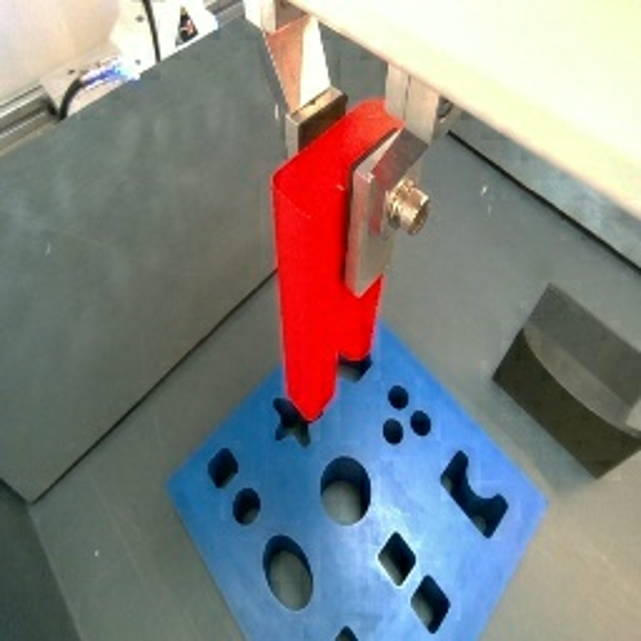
the spot at (244, 522) observed depth ... 35 cm
the blue board located at (251, 492) depth value ... 33 cm
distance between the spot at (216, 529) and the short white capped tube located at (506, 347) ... not visible
camera range to the spot at (189, 582) ... 34 cm
